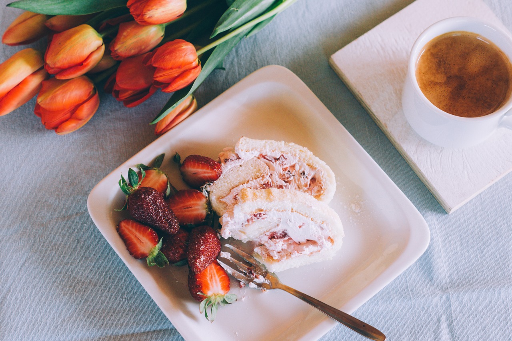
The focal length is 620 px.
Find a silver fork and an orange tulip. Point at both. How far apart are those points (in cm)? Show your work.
Silver fork: pixel (274, 282), depth ~ 47.7 cm
Orange tulip: pixel (67, 103), depth ~ 48.2 cm
Difference in the image plane ~ 21.3 cm
Depth difference = 48.2 - 47.7 = 0.5 cm
Total distance = sqrt(difference in the image plane**2 + depth difference**2) = sqrt(21.3**2 + 0.5**2) = 21.3 cm
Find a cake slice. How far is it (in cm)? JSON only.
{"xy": [270, 171], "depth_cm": 48.5}
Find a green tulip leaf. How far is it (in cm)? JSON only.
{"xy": [203, 76], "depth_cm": 48.0}
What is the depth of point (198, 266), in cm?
45.4
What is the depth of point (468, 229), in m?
0.512
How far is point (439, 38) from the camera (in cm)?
47.5
